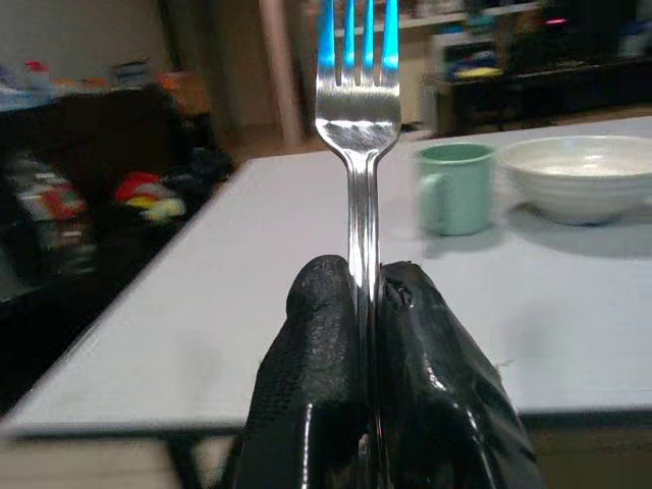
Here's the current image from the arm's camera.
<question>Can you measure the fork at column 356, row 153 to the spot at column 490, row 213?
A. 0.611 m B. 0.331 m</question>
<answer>B</answer>
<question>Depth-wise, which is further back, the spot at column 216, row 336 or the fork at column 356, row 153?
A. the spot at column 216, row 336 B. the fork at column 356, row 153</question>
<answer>A</answer>
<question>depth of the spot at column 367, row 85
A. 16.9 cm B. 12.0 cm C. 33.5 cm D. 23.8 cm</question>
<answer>B</answer>
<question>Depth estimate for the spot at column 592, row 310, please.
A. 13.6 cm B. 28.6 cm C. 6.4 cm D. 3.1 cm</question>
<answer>B</answer>
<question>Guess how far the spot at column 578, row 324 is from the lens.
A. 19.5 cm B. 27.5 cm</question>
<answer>B</answer>
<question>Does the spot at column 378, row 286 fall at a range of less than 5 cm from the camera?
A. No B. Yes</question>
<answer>A</answer>
